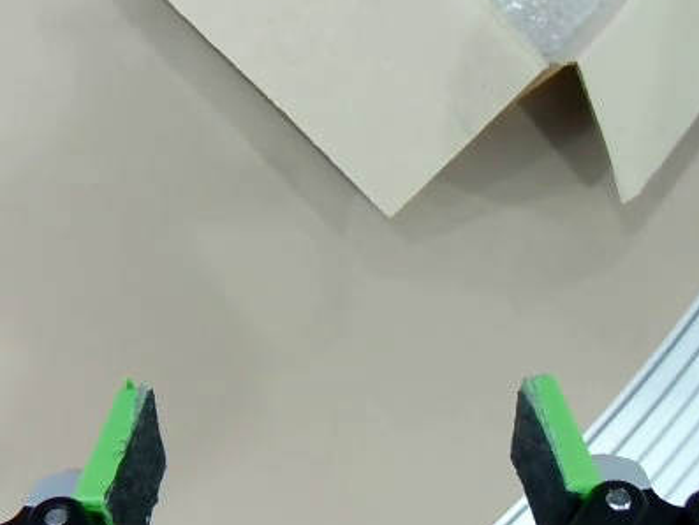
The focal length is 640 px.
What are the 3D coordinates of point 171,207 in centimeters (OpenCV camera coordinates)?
(-11.4, -3.5, 39.6)

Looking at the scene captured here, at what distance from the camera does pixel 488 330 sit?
0.413m

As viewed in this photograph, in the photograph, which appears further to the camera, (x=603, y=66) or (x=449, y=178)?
(x=449, y=178)

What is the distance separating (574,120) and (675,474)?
1.275 feet

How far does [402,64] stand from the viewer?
1.116 feet

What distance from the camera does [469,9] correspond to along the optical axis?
0.317 meters

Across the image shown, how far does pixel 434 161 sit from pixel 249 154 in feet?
0.400

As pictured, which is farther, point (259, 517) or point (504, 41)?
point (259, 517)

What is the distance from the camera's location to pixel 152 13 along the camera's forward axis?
15.61 inches

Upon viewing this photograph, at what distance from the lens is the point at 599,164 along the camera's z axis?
42.2 centimetres

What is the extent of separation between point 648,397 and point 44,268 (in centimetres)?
53.3

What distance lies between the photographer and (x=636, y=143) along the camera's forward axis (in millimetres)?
362

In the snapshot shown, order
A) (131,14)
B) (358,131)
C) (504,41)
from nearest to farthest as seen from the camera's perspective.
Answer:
(504,41)
(358,131)
(131,14)

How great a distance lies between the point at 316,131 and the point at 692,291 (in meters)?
0.297

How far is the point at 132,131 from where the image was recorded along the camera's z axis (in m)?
0.395

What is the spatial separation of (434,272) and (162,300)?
17.5cm

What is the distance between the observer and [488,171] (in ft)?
1.361

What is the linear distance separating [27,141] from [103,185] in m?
0.065

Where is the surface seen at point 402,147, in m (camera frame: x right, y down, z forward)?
(0.030, -0.065, 0.359)

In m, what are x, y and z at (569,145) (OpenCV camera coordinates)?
(0.153, -0.079, 0.420)

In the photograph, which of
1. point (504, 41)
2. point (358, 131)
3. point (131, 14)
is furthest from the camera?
point (131, 14)

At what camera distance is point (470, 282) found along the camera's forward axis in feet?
1.353

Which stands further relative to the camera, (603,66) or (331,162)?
(331,162)
